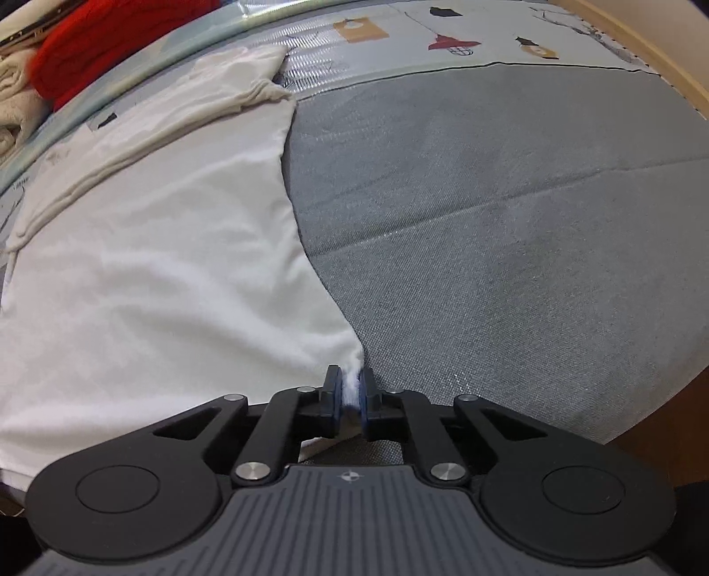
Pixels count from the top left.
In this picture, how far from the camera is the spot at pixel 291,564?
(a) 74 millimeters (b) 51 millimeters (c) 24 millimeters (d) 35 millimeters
d
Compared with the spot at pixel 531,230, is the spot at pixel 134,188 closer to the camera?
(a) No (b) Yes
a
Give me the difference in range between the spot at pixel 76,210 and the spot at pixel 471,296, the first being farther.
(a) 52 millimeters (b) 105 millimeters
b
